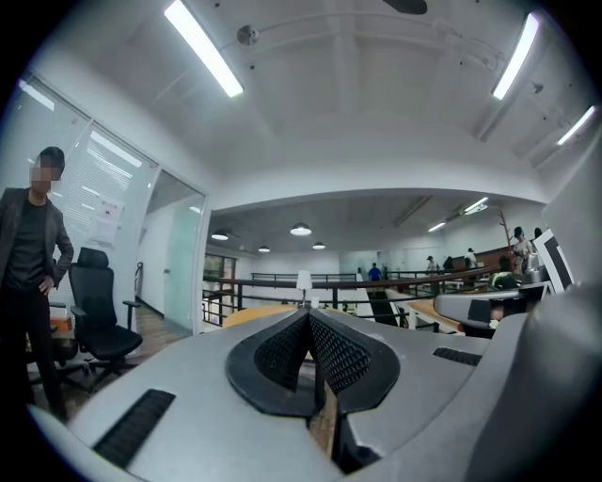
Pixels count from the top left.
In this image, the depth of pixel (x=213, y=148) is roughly 2.11 meters.
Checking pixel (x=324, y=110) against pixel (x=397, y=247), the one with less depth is pixel (x=324, y=110).
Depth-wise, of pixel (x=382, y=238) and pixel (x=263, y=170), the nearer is pixel (x=263, y=170).
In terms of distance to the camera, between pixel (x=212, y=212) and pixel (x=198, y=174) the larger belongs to pixel (x=212, y=212).
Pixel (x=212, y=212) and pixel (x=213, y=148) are 1.21 meters apart.
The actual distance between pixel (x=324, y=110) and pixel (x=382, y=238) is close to 5.95 meters.
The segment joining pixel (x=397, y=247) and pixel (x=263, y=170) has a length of 6.58 meters.
